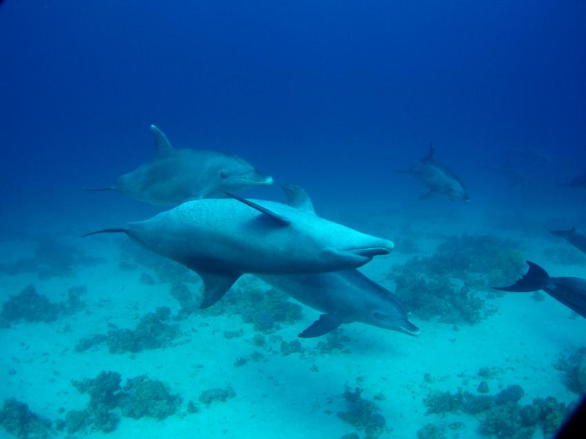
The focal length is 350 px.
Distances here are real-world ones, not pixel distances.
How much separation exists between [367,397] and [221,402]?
2783 millimetres

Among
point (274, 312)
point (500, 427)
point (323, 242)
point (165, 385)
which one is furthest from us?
point (274, 312)

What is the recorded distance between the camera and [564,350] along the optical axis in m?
7.80

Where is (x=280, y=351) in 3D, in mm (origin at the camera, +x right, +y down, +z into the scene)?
(-297, 3063, 8172)

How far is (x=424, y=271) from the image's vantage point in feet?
40.5

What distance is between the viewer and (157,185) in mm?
6004

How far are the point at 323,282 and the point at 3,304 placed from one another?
439 inches

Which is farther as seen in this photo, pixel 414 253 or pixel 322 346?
pixel 414 253

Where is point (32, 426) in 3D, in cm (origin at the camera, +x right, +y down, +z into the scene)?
(-489, 389, 658)

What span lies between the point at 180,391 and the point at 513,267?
34.5 ft

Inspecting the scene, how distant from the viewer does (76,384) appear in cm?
757

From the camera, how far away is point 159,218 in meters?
3.83

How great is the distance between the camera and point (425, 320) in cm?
905

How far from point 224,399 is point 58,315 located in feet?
24.2

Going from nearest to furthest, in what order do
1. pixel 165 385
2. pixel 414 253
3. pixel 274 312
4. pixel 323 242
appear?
1. pixel 323 242
2. pixel 165 385
3. pixel 274 312
4. pixel 414 253

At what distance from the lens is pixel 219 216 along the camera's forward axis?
139 inches

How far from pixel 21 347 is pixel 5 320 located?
6.85 feet

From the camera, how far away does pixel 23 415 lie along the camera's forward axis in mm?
6652

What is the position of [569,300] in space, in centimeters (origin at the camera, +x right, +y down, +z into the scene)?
(499, 147, 636)

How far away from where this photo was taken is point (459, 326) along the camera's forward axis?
28.8 ft

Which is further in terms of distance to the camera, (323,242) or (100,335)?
(100,335)

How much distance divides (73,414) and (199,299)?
14.9 ft
